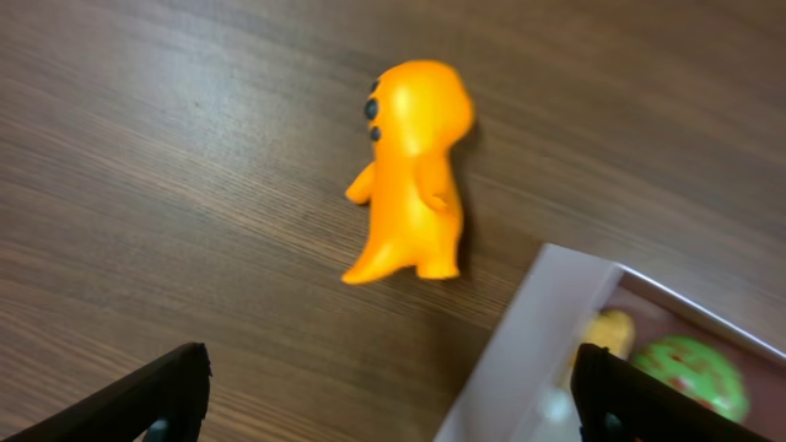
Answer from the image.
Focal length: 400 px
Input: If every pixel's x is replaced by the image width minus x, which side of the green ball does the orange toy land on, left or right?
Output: right
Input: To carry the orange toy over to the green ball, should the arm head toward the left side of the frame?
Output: no
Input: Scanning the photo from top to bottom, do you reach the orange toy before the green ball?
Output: yes
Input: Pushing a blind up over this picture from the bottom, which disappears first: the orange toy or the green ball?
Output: the green ball
